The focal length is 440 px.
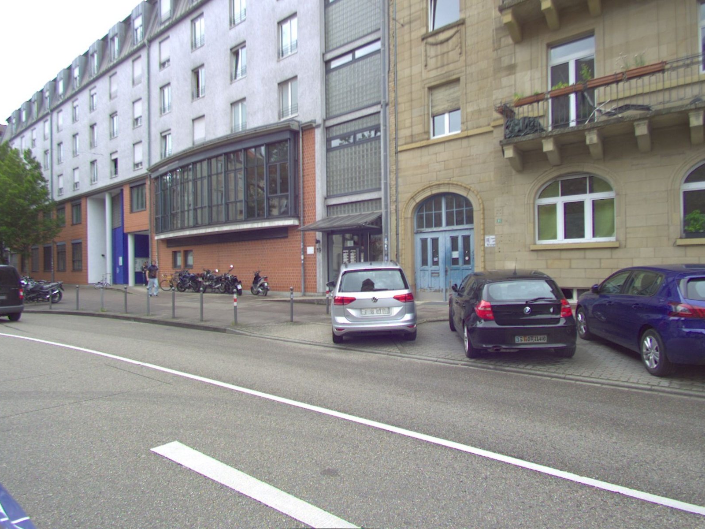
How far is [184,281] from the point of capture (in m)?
23.6

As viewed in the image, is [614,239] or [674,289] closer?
[674,289]

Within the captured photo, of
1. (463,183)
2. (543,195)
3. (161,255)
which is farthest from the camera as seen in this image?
(161,255)

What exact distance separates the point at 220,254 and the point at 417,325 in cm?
1642

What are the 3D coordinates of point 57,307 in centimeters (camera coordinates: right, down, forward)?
(-1290, 181, 1868)

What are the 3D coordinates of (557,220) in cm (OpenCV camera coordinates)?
(587, -123, 1292)

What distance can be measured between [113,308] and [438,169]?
45.0 ft

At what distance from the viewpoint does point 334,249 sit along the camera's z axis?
19.1 m

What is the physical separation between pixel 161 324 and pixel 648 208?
13.6 m

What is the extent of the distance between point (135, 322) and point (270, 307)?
4.46 meters

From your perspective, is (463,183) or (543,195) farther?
(463,183)

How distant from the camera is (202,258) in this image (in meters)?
23.8

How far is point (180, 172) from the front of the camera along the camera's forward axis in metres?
23.5

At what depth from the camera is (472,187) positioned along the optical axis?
14.3m

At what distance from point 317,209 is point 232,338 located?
9.15 metres

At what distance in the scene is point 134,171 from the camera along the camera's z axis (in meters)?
29.1

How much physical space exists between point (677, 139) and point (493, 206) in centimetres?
469

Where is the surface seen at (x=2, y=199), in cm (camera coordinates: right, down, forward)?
(-2680, -488, 3247)

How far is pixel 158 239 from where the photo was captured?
2589 centimetres

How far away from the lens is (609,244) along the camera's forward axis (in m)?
11.6

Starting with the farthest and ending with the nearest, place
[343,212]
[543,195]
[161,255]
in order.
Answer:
1. [161,255]
2. [343,212]
3. [543,195]

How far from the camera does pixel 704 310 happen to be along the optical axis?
18.5ft
